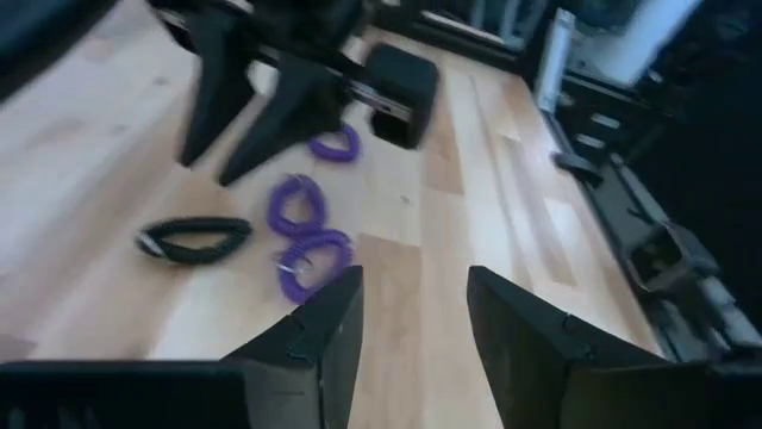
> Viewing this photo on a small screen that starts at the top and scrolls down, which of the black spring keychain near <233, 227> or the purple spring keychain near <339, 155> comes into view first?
the purple spring keychain
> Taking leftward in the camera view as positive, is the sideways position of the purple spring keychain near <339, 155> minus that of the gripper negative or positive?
positive
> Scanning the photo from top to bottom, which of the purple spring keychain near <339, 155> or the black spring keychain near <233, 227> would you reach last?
the black spring keychain
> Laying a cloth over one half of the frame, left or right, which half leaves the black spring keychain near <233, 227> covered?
left
